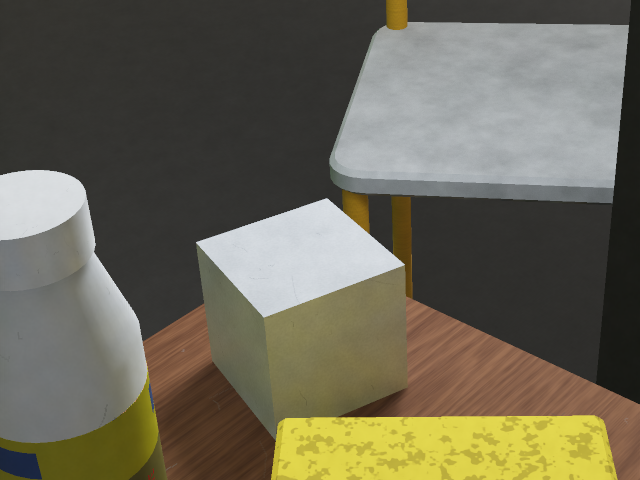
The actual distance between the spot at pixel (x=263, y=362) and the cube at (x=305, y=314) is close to 0.021m.
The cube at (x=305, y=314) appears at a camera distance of 0.348m.
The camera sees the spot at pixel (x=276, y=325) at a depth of 0.344m.
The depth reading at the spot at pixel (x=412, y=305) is 0.425m.
